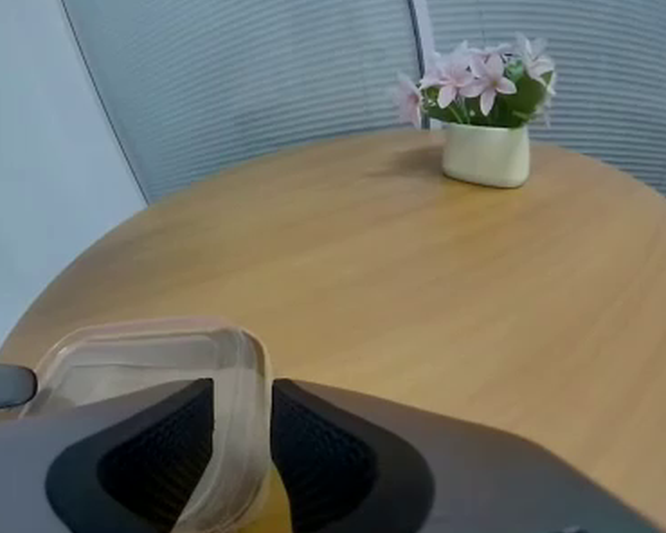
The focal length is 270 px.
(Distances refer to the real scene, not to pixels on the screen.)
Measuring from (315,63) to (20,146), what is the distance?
1022mm

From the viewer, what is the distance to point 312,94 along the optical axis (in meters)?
0.66

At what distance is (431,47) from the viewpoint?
0.56 m

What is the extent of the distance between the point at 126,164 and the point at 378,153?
94.1 cm

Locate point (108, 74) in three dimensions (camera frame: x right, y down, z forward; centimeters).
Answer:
(-71.8, -66.7, 58.1)

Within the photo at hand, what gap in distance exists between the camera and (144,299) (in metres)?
0.24

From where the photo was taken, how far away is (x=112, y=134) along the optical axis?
718mm

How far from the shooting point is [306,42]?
22.72 inches

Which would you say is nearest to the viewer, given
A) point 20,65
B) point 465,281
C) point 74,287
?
point 465,281

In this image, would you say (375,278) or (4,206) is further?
(4,206)

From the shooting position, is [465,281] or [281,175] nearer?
[465,281]

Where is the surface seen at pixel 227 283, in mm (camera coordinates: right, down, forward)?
(-101, 18, 251)

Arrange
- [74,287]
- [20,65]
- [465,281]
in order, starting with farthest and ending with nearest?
[20,65] > [74,287] > [465,281]

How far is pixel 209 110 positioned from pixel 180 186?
31.8cm

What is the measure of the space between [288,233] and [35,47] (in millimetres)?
1238

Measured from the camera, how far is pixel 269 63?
60.9cm

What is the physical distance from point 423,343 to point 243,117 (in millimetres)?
779

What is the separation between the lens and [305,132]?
0.73 meters

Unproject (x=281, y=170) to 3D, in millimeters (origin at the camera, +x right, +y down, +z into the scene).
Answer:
(-98, -196, 528)

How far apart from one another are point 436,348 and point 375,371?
0.04 m

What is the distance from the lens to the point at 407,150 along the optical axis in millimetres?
504

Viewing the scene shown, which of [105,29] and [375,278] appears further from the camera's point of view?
[105,29]

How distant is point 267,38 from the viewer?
56.7 centimetres
